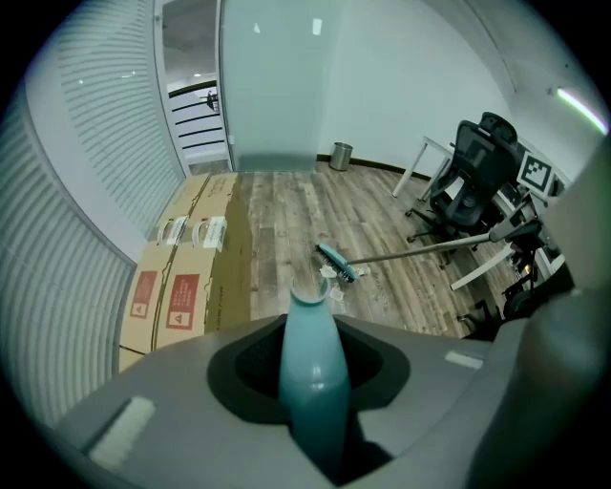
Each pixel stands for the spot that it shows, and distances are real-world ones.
direct distance the point at (196, 199)–the point at (297, 195) ... 0.9 meters
the point at (291, 265) depth value ... 0.8 meters
distance the point at (315, 172) to the point at (395, 140) ... 1.3 meters
distance camera to the point at (196, 199) ... 0.4 meters
